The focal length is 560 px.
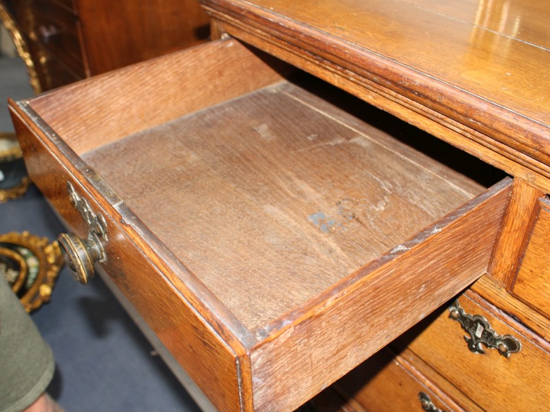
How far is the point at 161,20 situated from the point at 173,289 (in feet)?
3.96

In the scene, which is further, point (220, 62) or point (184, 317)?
point (220, 62)

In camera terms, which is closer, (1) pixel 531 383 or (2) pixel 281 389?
(2) pixel 281 389

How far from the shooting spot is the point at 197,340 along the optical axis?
0.45 meters

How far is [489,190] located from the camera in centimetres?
52

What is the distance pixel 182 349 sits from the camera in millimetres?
490

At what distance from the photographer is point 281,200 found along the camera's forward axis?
70cm

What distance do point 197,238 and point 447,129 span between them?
0.97 feet

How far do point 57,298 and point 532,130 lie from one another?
1.29 m

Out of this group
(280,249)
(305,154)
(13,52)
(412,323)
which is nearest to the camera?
(412,323)

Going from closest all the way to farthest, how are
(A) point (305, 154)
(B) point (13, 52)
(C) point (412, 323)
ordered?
(C) point (412, 323)
(A) point (305, 154)
(B) point (13, 52)

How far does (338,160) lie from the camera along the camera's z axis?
0.76 m

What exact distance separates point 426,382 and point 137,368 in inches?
29.7

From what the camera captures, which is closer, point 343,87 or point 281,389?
point 281,389

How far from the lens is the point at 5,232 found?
1.62 m

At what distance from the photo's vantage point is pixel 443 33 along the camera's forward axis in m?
0.63

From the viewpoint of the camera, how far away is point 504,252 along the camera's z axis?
1.88ft

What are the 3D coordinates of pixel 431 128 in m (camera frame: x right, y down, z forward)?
(0.16, -0.08, 0.57)

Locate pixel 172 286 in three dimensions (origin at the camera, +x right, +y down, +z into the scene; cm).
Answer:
(-8, 7, 45)

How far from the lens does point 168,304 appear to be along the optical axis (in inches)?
18.8

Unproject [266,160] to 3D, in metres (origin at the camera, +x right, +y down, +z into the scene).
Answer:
(-0.01, -0.06, 0.77)

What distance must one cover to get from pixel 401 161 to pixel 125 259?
0.40 m

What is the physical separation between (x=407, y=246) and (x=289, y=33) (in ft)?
1.07
